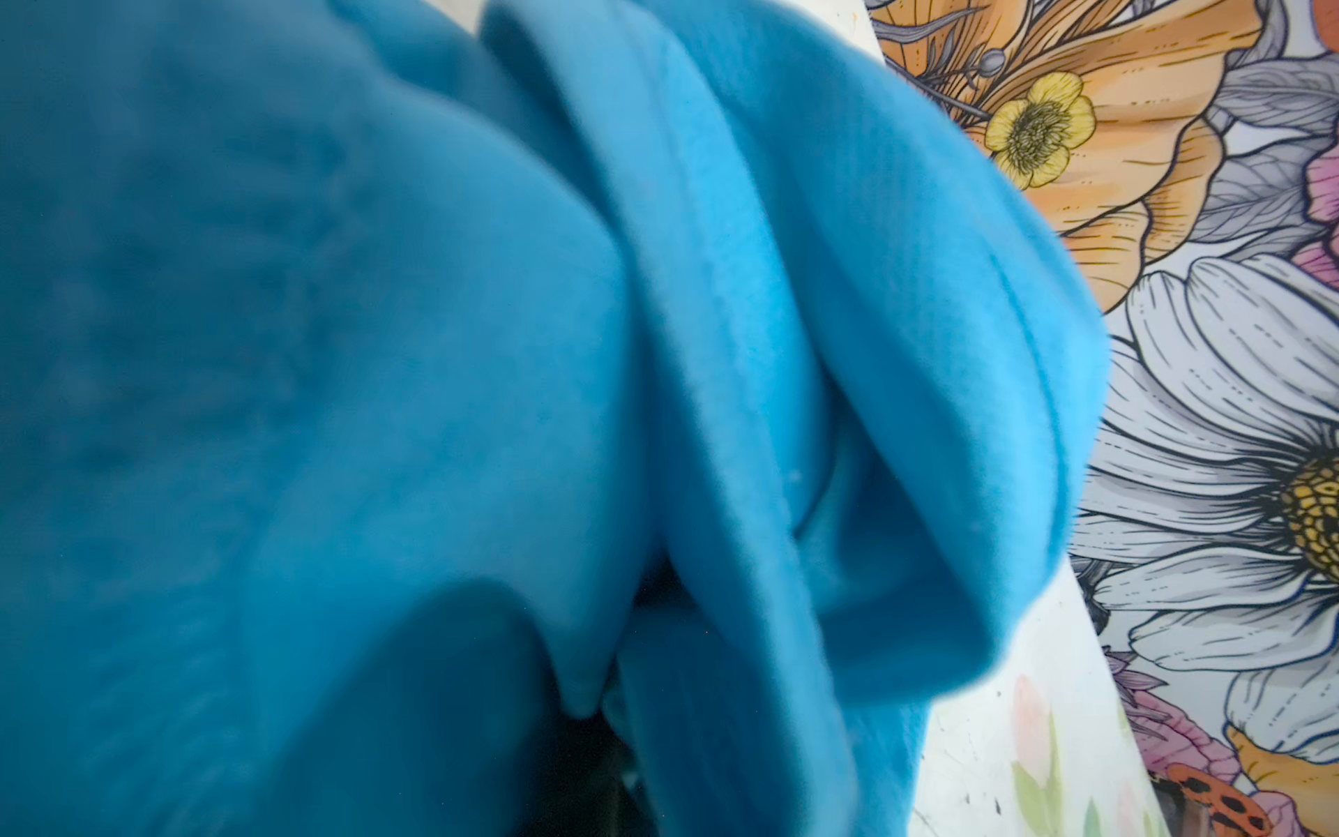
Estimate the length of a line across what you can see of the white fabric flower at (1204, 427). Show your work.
Physical size ≈ 27.1 cm
Edge pixels: (1204, 259), (1204, 669)
Apparent size = 669 - 259 = 410 px
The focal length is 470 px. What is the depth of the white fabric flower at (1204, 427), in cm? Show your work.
Distance = focal length · physical size / apparent size = 470 · 27.1 / 410 = 31.1 cm
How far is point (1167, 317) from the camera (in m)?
0.295
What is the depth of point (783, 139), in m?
0.066
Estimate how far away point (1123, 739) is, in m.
0.293
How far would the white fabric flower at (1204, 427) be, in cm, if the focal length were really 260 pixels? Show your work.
Distance = focal length · physical size / apparent size = 260 · 27.1 / 410 = 17.2 cm
